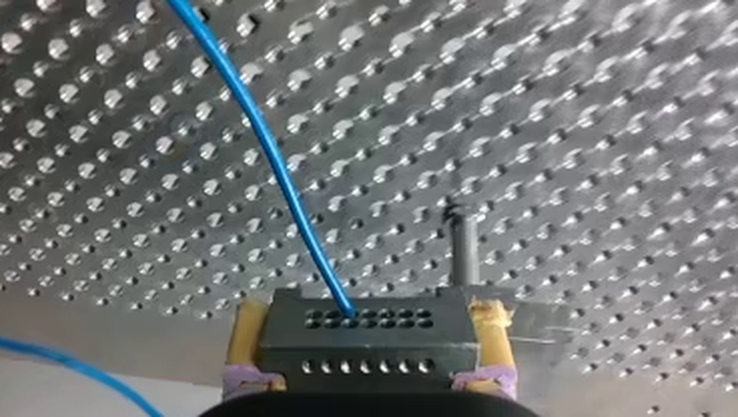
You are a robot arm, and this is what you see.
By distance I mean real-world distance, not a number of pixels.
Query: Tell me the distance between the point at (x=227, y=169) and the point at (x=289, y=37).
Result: 7.2 cm.
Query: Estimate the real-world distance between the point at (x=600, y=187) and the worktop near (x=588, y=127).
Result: 3.1 cm.
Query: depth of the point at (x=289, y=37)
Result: 23.8 cm.
